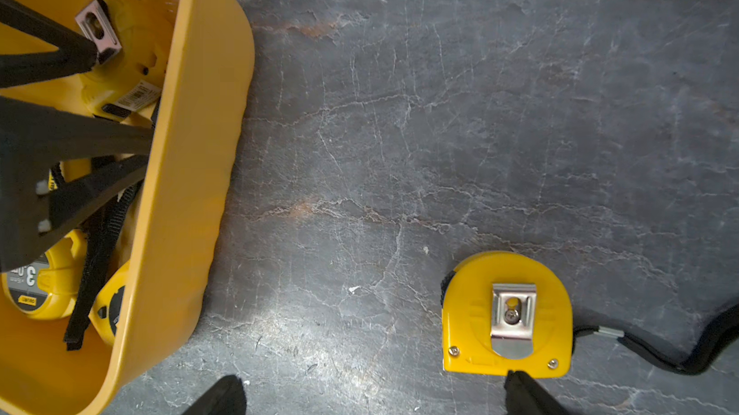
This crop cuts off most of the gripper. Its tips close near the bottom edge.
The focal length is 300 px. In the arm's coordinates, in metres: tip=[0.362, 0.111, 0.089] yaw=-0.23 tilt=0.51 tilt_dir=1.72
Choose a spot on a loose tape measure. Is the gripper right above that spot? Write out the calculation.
Loose tape measure: pixel (506, 311)
Where the gripper would land: (401, 323)
Gap right in the image ~ 0.052 m
Gap up in the image ~ 0.015 m
Image right, in the arm's axes = (cos(yaw), sin(yaw)) = (cos(-0.23), sin(-0.23)) = (0.974, -0.228)
Image up, in the arm's axes = (-sin(yaw), cos(yaw)) = (0.228, 0.974)
Move = gap right * image right + gap up * image up = 0.052 * (0.974, -0.228) + 0.015 * (0.228, 0.974) = (0.054, 0.003) m
Target = tip + move = (0.362, 0.111) + (0.054, 0.003) = (0.416, 0.114) m
Distance to move = sqrt(0.054**2 + 0.003**2) = 0.054 m
Lined up (within 0.02 m)? 0.054 >= 0.02, so no
